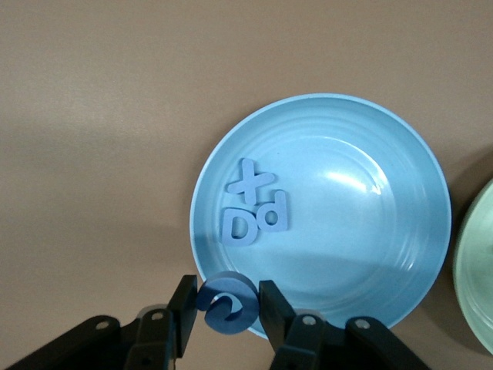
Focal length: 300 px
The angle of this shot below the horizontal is 85 degrees.
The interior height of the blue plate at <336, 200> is 25 mm.
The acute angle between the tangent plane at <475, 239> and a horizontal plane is 26 degrees.
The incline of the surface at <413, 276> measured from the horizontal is 42 degrees.
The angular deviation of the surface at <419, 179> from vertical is 48 degrees.
